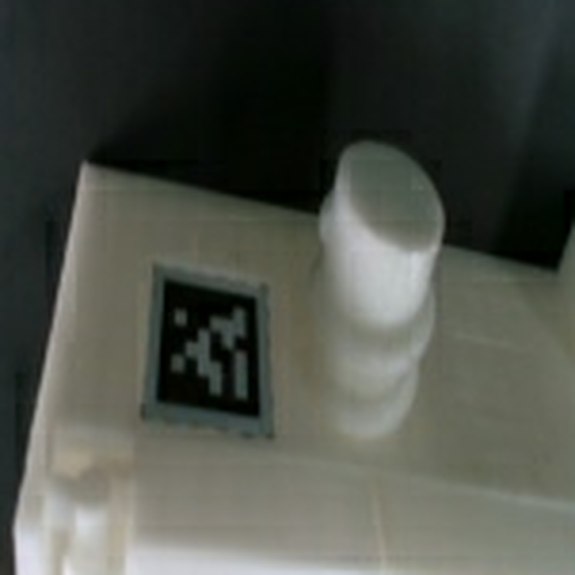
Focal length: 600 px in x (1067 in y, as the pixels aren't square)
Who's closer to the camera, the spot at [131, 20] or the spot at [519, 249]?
The spot at [131, 20]
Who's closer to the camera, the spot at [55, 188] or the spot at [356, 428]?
The spot at [356, 428]
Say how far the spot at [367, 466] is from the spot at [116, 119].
Roughly 70 mm
